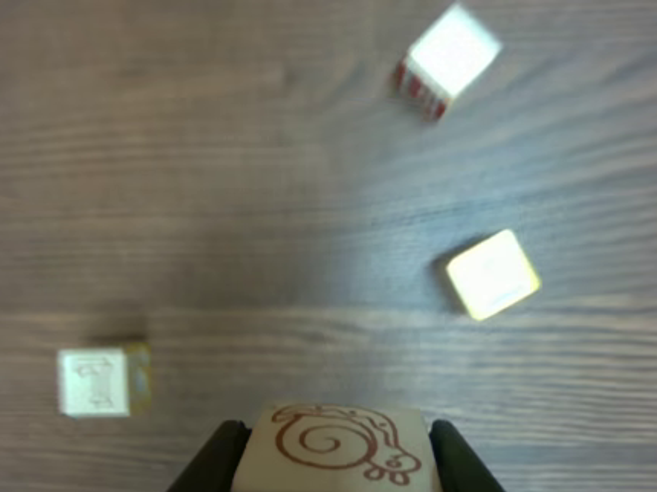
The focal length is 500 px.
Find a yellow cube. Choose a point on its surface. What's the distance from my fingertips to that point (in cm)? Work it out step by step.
Where the fingertips would meet: at (319, 451), depth ≈ 9.5 cm
Yellow cube: at (494, 277), depth ≈ 21.2 cm
Ahead = object depth - fingertip depth = 21.2 - 9.5 = 11.7 cm
Right of the fingertips ≈ 7.4 cm
Down from the fingertips ≈ -3.3 cm
Distance = √(ahead² + right² + down²) = √(11.7² + 7.4² + (-3.3)²) = 14.2 cm
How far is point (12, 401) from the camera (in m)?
0.253
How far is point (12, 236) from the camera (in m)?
0.253
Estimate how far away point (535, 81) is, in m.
0.241
